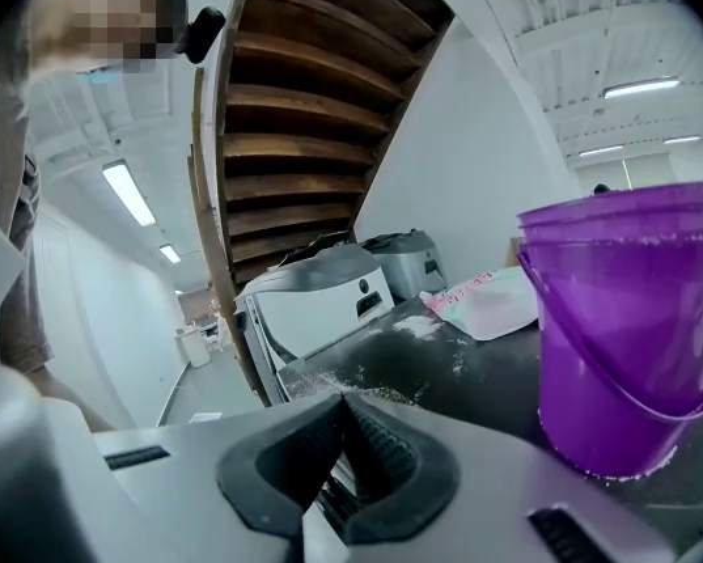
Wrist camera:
The real-world distance between point (413, 210) and point (186, 191) is approximately 2.7 m.
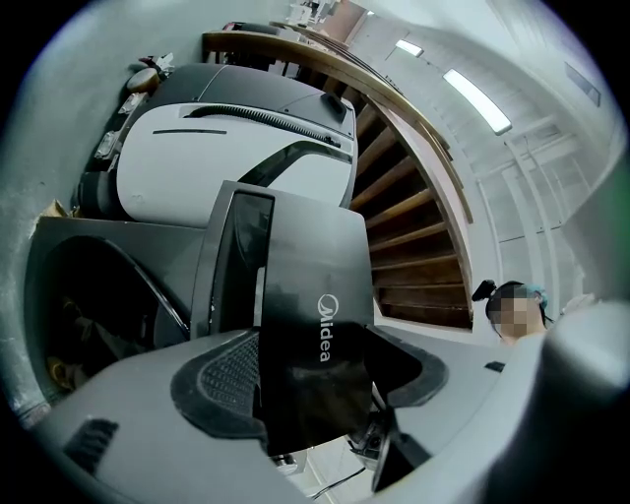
The real-world distance between point (244, 169) and point (359, 195) is approximately 1.3 m.
